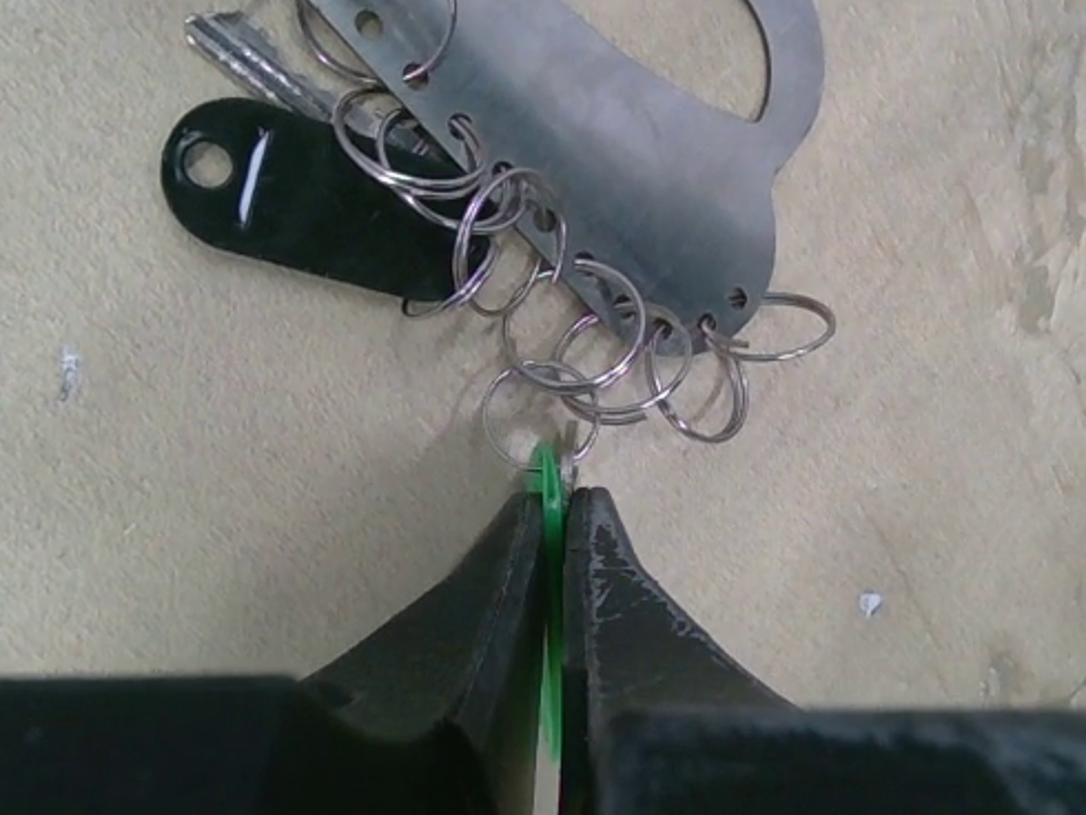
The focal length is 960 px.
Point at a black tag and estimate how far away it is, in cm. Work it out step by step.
Position in the image: (302, 213)
Edges: (162, 154), (453, 233)
Apparent span = √((453 - 162)² + (233 - 154)²) = 302 px
Real span ≈ 4.2 cm
Depth = focal length · real span / apparent span = 960 · 4.2 / 302 = 13.4 cm
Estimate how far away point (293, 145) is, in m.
0.14
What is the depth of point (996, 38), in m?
0.21
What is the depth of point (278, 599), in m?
0.14
